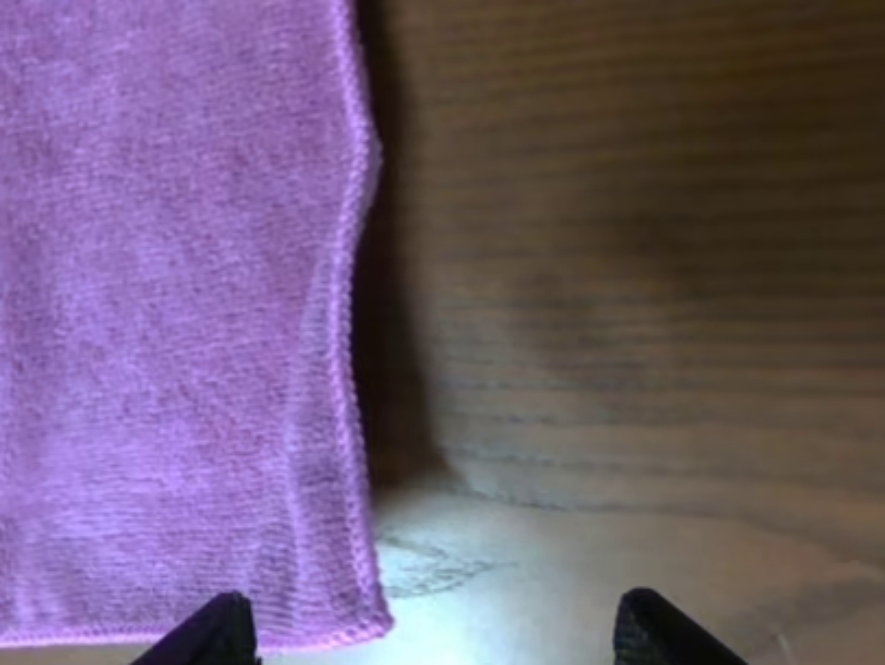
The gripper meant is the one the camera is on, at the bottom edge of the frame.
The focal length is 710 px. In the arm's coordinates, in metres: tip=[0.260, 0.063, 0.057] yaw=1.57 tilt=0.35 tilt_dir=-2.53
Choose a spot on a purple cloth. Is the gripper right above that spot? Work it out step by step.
Purple cloth: pixel (55, 182)
Where the gripper would land: (489, 499)
Gap right in the image ≈ -0.104 m
Gap up in the image ≈ 0.073 m
Image right, in the arm's axes = (cos(yaw), sin(yaw)) = (cos(1.57), sin(1.57)) = (0.001, 1.000)
Image up, in the arm's axes = (-sin(yaw), cos(yaw)) = (-1.000, 0.001)
Move = gap right × image right + gap up × image up = -0.104 × (0.001, 1.000) + 0.073 × (-1.000, 0.001) = (-0.073, -0.104) m
Goal = tip + move = (0.260, 0.063) + (-0.073, -0.104) = (0.187, -0.041) m
Length of the move = √((-0.073)² + (-0.104)²) = 0.127 m
Lined up (within 0.02 m)? 0.127 ≥ 0.02, so no
